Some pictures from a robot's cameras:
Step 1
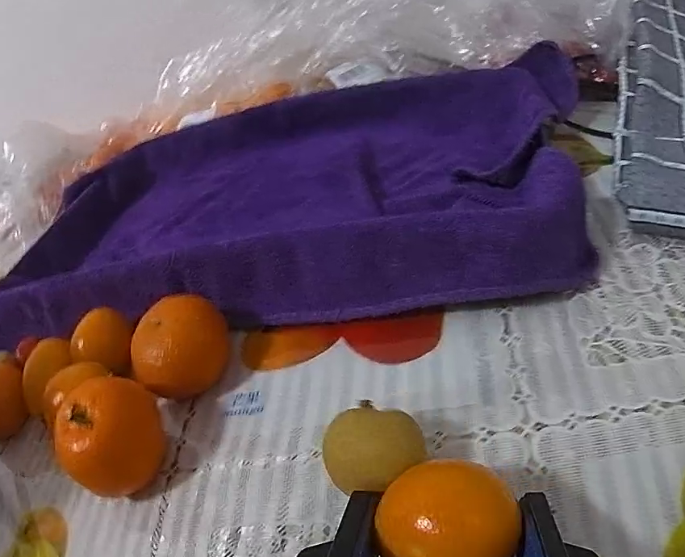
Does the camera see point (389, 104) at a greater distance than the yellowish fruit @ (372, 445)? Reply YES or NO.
YES
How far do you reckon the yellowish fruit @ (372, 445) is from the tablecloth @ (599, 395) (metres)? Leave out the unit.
0.073
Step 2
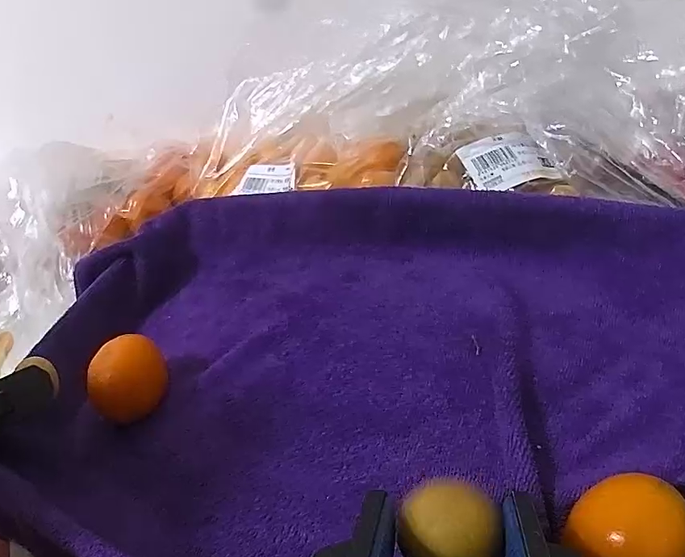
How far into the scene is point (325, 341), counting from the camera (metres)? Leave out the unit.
0.214
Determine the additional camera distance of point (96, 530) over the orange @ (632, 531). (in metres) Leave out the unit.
0.071
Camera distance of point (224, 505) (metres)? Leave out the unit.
0.156
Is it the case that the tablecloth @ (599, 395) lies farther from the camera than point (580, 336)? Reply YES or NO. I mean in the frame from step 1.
NO
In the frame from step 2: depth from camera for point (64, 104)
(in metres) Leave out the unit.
0.489
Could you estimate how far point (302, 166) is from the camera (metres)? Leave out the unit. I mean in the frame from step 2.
0.317
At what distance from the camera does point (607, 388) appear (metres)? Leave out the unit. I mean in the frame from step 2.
0.153
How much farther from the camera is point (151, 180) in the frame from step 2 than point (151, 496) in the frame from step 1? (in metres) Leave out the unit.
0.237
